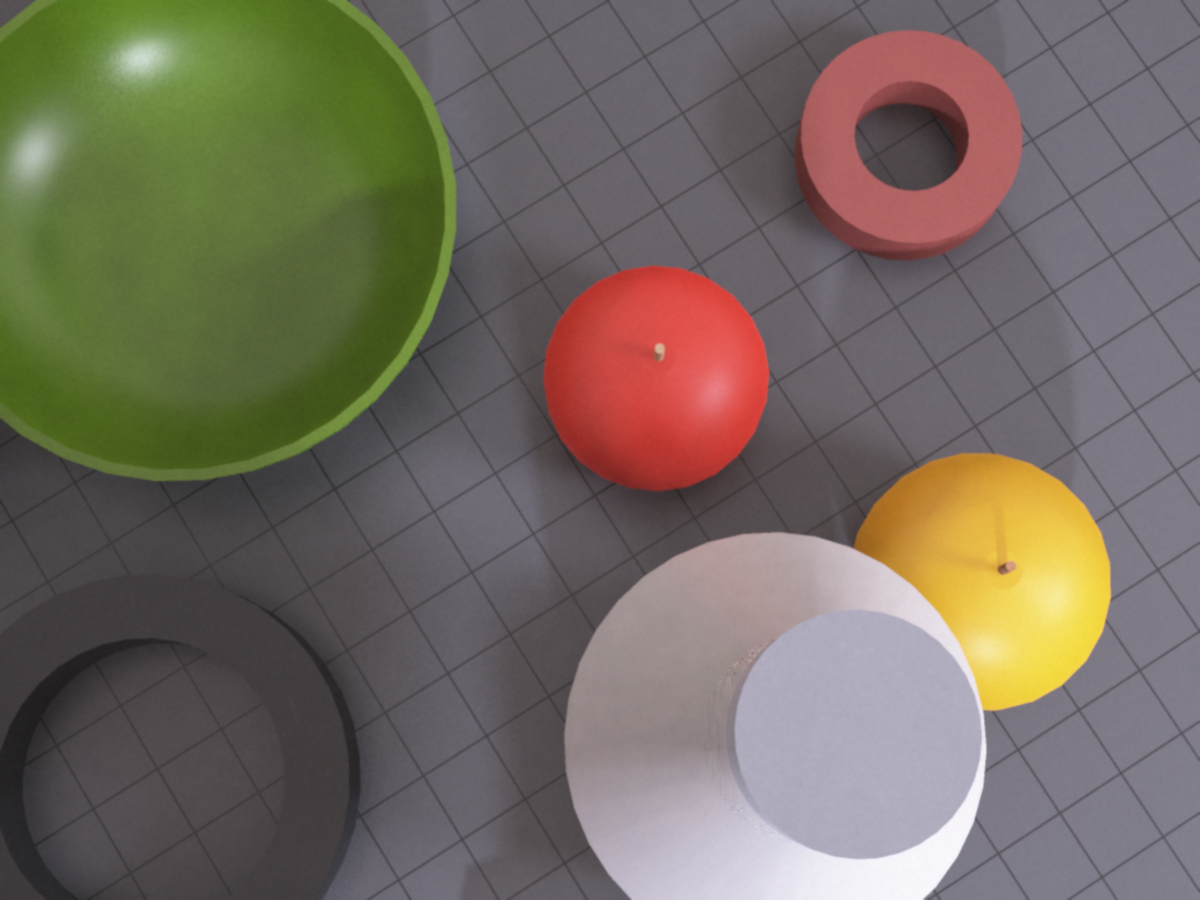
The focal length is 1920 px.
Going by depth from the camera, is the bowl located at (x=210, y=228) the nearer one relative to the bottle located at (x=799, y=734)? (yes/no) No
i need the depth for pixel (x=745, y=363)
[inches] Approximately 19.7 inches
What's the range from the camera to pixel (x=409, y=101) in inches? Approximately 20.7 inches
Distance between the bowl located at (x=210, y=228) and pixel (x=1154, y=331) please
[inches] Approximately 10.7 inches
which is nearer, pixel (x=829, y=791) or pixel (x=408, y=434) Pixel (x=829, y=791)
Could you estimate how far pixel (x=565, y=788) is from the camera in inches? Approximately 20.8 inches
